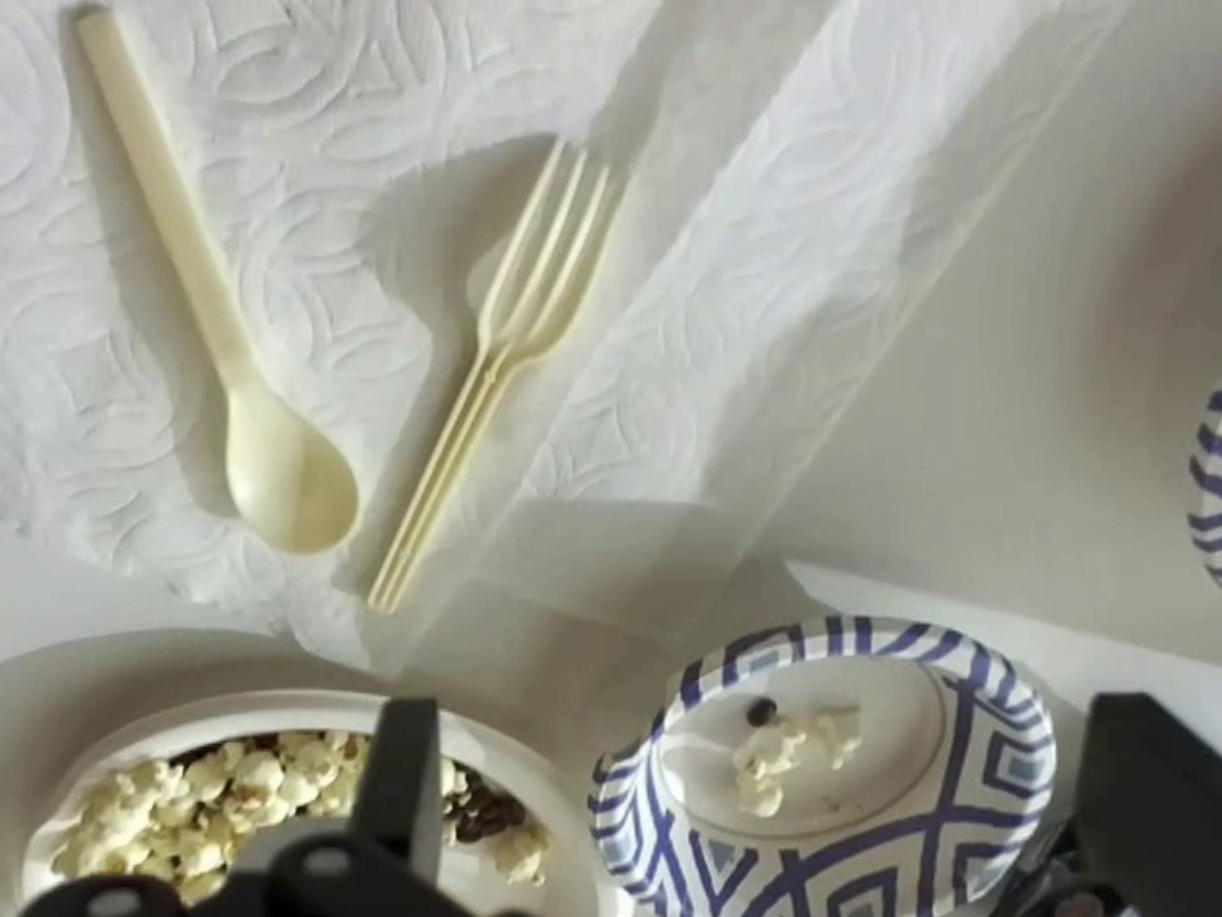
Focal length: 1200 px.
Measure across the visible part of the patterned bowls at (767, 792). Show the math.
Real size ≈ 14.6 cm
Opposite edges: (591, 824), (1055, 740)
Apparent size = √((1055 - 591)² + (824 - 740)²) = 472 px
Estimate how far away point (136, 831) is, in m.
0.405
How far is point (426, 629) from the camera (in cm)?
37.9
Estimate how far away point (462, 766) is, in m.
0.407
